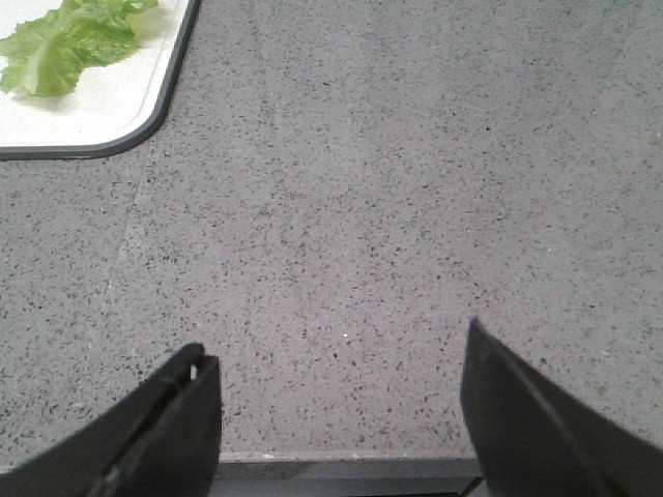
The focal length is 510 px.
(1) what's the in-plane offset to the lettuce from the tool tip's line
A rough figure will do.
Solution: Left: 20 cm / up: 8 cm
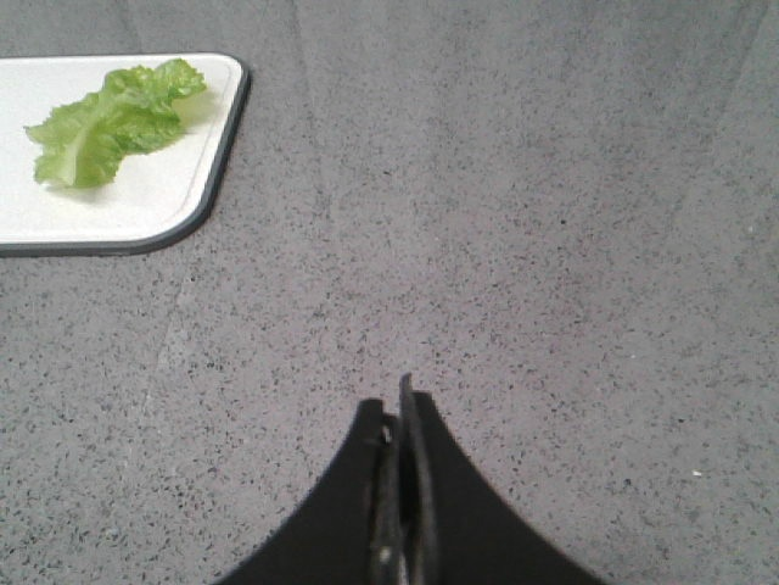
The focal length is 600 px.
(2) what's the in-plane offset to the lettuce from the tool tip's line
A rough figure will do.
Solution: Left: 19 cm / up: 3 cm
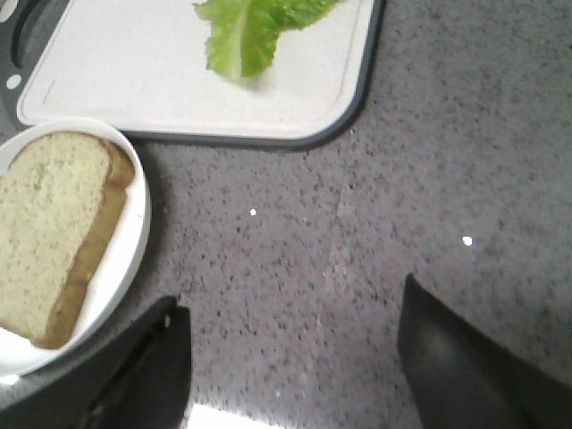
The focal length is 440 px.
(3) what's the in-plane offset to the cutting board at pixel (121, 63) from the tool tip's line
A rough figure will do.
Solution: Left: 14 cm / up: 5 cm
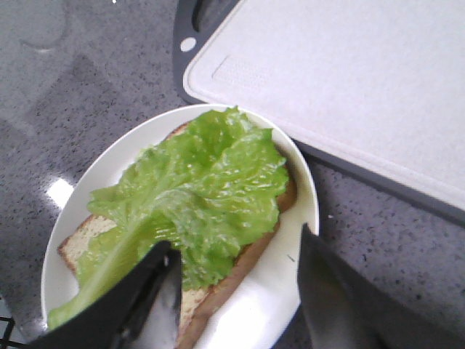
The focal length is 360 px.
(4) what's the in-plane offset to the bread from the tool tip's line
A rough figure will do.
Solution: Left: 2 cm / down: 6 cm
